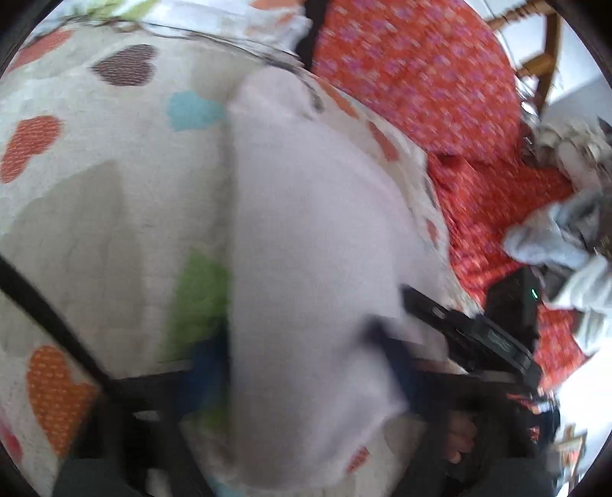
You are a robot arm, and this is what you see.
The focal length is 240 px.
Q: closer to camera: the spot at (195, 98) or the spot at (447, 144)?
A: the spot at (195, 98)
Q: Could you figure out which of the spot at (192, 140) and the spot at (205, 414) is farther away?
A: the spot at (192, 140)
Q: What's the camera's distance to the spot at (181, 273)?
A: approximately 0.114 m
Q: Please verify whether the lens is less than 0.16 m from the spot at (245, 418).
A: yes
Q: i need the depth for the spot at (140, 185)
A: approximately 0.112 m
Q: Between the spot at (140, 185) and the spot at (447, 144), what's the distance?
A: approximately 0.690 m
